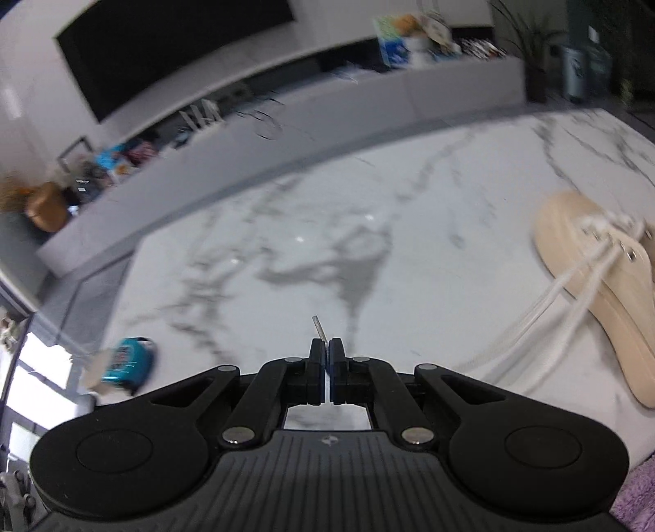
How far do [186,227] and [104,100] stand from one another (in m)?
1.40

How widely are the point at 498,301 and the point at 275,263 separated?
0.27 metres

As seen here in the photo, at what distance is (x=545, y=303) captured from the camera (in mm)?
247

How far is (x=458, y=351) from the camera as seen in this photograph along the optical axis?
0.25 metres

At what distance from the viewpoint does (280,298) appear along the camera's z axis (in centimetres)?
35.6

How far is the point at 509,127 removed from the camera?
18.76 inches

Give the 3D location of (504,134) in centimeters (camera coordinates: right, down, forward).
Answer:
(33.4, -26.5, 46.3)

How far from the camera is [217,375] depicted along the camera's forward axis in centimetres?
9.4

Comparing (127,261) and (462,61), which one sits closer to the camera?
(462,61)

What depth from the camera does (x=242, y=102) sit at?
145.1 centimetres

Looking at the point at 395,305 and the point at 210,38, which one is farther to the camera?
the point at 210,38

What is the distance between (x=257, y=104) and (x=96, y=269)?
1.44 metres

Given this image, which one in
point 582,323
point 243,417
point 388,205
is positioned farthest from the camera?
point 388,205

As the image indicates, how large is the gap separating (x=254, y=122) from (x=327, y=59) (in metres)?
0.60

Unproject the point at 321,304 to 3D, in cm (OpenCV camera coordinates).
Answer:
(-0.7, 3.3, 33.2)

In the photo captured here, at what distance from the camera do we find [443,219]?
1.190 ft

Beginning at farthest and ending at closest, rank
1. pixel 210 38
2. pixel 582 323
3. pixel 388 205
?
pixel 210 38
pixel 388 205
pixel 582 323

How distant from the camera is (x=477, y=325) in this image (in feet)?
0.85

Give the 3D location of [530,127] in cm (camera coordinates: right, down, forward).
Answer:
(40.6, -29.4, 46.1)

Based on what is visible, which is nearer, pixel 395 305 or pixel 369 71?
pixel 395 305

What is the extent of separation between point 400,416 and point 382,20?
5.965 ft

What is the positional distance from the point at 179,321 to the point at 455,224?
15.07 inches

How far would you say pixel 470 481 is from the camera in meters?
0.04
